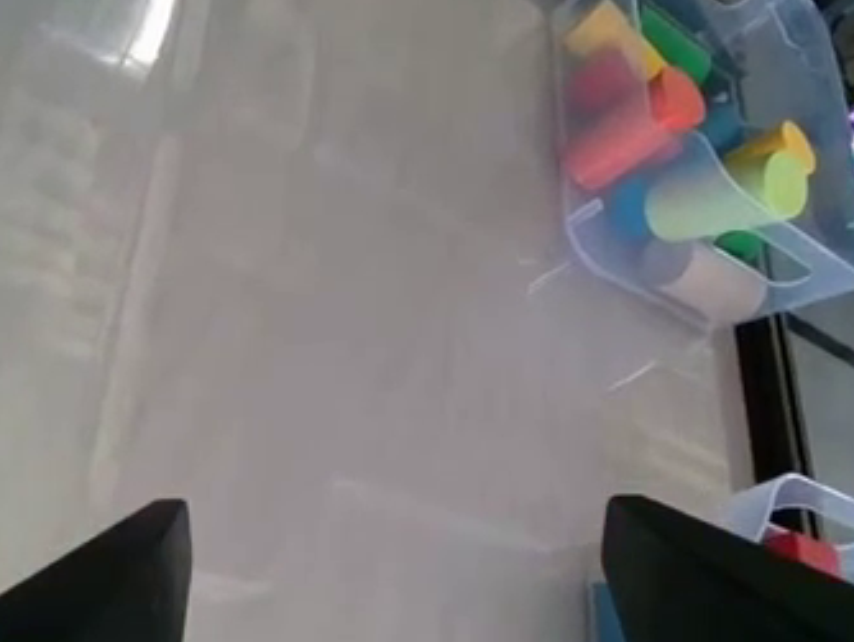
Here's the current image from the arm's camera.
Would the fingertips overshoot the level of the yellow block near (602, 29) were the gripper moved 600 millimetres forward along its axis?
yes
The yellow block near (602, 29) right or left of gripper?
right
